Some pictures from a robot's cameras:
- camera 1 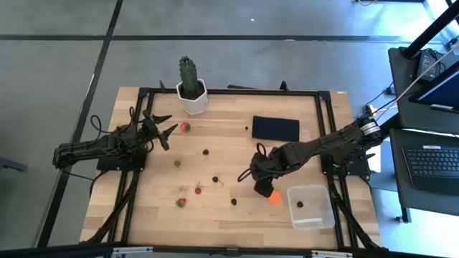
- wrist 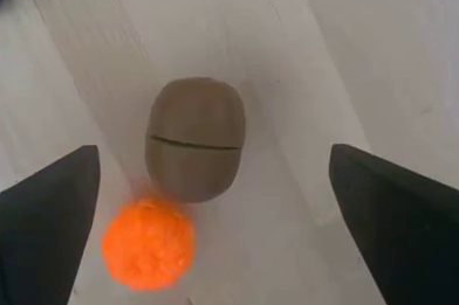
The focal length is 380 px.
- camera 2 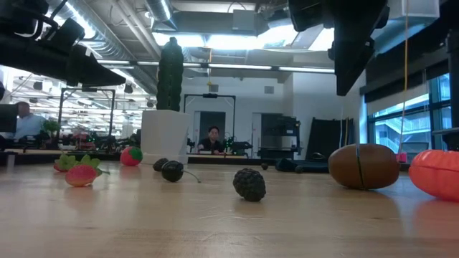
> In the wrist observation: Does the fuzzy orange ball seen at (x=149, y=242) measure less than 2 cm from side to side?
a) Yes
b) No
b
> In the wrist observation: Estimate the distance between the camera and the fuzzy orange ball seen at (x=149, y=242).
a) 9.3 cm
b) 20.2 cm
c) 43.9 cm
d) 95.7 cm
b
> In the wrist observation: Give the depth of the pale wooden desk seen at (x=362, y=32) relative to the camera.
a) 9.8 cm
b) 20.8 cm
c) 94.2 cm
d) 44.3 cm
b
